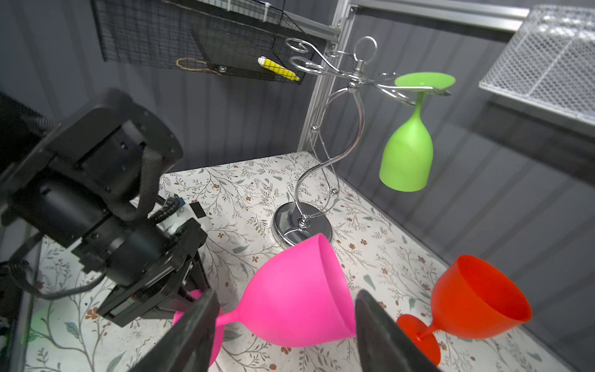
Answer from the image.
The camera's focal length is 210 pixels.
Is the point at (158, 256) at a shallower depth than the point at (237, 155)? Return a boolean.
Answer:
true
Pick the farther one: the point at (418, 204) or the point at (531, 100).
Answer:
the point at (418, 204)
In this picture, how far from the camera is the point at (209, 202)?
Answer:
0.496 m
